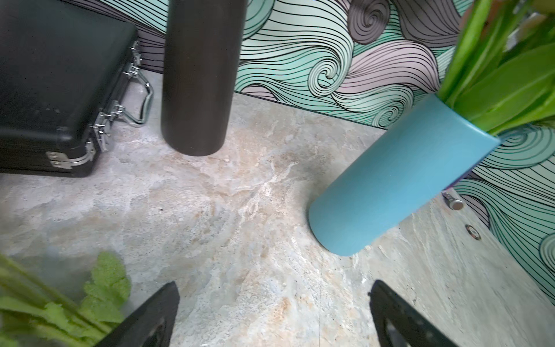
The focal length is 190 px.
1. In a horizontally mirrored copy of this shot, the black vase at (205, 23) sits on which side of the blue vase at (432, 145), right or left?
Right
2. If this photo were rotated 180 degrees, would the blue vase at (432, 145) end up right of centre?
No
